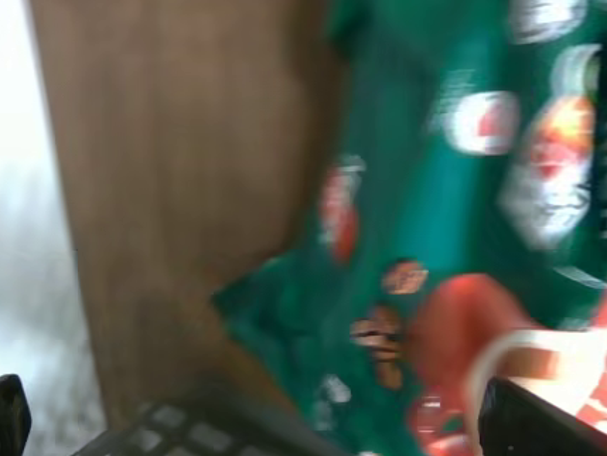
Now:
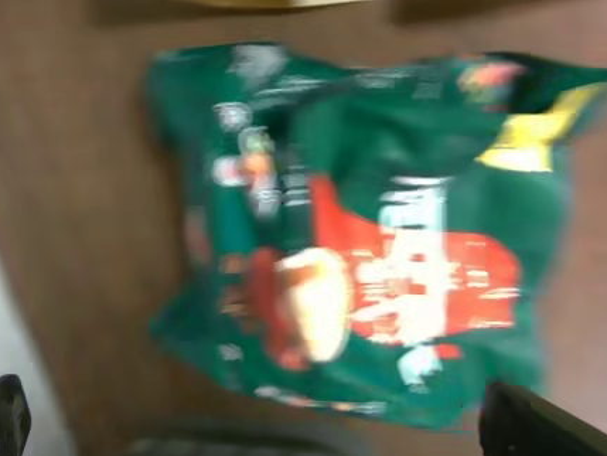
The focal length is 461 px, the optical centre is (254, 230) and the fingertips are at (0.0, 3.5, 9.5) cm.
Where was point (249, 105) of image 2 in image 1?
out of view
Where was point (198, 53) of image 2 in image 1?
out of view
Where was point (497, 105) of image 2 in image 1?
out of view
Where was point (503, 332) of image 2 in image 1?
out of view
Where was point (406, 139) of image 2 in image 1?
out of view
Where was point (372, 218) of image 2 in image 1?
out of view
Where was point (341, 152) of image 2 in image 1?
out of view
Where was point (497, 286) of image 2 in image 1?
out of view
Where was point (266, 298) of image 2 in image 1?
[449, 355]
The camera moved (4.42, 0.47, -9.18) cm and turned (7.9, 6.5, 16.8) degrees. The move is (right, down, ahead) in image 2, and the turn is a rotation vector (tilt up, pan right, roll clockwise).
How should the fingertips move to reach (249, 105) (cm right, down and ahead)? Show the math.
In image 1: out of view, so can't triangulate
Estimated depth: about 19.5 cm
Right of the camera = (x - centre x) * depth / focal length = (249 - 254) * 19.5 / 461 = -0.2 cm
Down from the camera = (y - centre y) * depth / focal length = (105 - 230) * 19.5 / 461 = -5.3 cm
From the fingertips = (right, down, depth) - fingertips = (-0.2, -5.3, 19.5) - (0.0, 3.5, 9.5) = (-0.2, -8.8, 10.0) cm
If I closed now, would that point be between the fingertips? no
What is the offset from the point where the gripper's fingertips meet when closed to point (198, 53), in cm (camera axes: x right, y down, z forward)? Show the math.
In image 1: out of view, so can't triangulate
Estimated depth: about 21.2 cm
Right of the camera = (x - centre x) * depth / focal length = (198 - 254) * 21.2 / 461 = -2.6 cm
Down from the camera = (y - centre y) * depth / focal length = (53 - 230) * 21.2 / 461 = -8.1 cm
From the fingertips = (right, down, depth) - fingertips = (-2.6, -8.1, 21.2) - (0.0, 3.5, 9.5) = (-2.6, -11.6, 11.7) cm
If I closed now, would that point be between the fingertips? no
